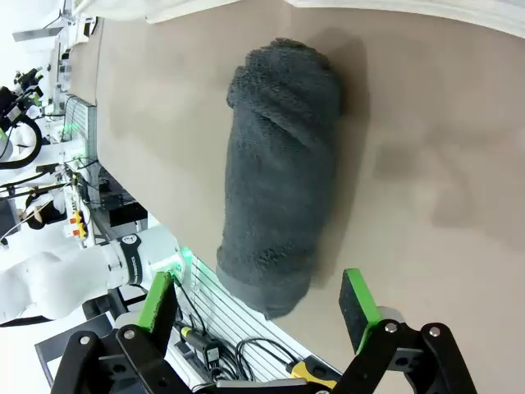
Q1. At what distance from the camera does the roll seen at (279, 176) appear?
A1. 0.19 m.

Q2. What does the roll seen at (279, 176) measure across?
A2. 0.08 m.

